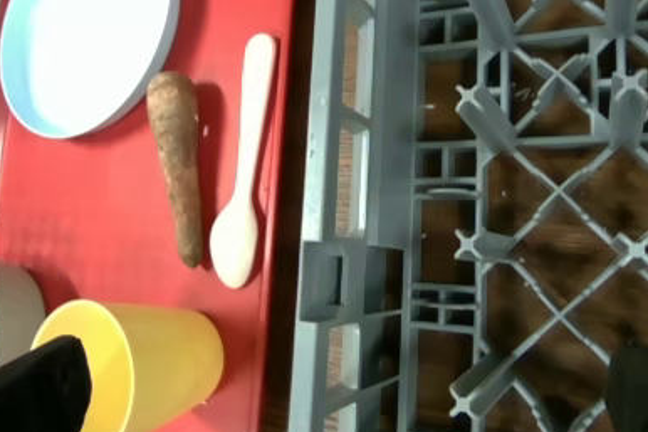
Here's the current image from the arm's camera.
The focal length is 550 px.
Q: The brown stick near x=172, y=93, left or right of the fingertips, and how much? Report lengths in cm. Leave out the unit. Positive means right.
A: -11.2
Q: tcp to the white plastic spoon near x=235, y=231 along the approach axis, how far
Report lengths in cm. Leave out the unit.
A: 21.1
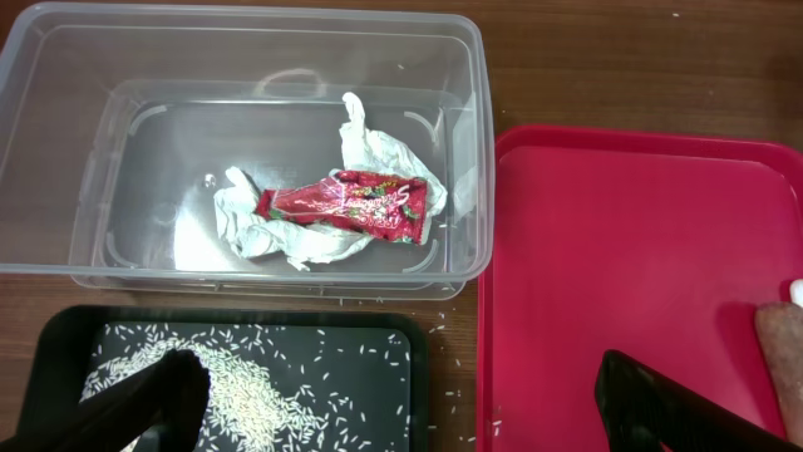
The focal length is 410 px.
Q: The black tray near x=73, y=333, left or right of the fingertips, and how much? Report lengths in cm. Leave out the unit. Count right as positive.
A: -24.4
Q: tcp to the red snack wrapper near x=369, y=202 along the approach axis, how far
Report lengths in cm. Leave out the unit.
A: 22.6
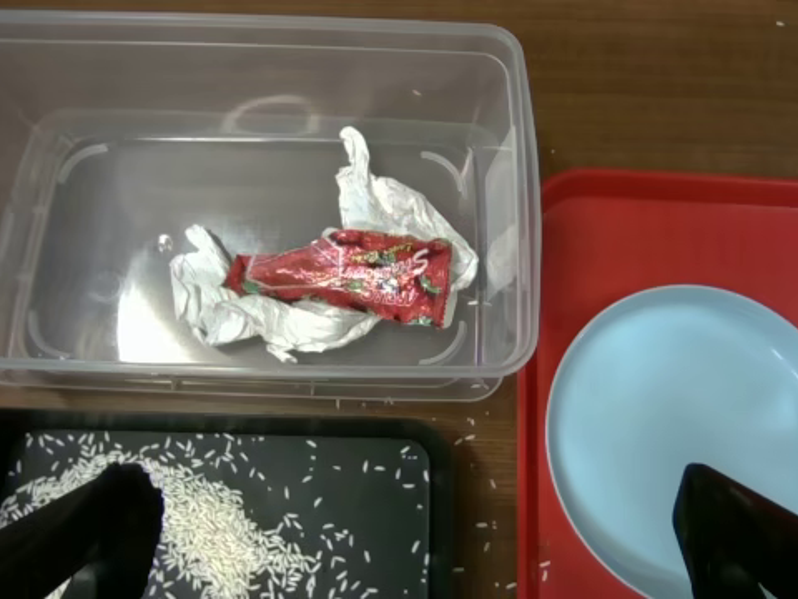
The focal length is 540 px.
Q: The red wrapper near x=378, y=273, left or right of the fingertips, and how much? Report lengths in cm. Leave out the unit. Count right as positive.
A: -2.3
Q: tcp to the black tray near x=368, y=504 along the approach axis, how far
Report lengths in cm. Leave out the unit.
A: 16.0
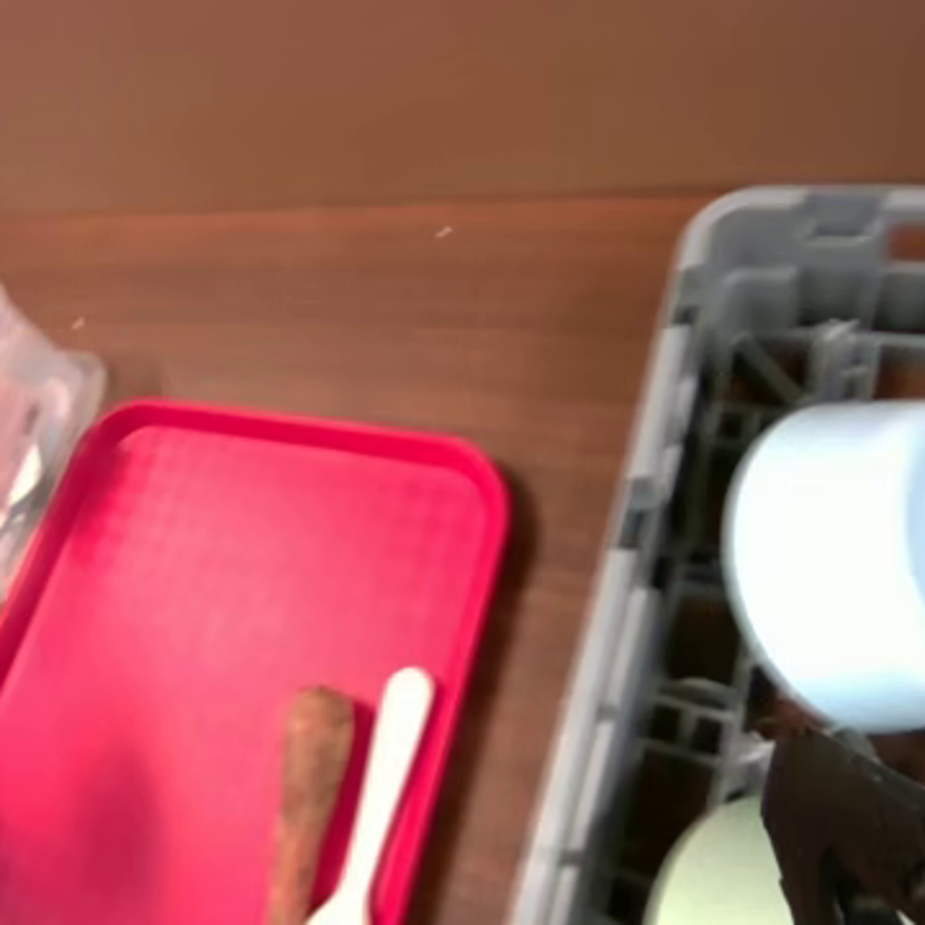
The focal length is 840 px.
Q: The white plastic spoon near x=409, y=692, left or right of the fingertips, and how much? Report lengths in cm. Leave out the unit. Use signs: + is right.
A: +1.8
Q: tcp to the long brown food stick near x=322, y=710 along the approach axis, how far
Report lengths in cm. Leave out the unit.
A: 24.0
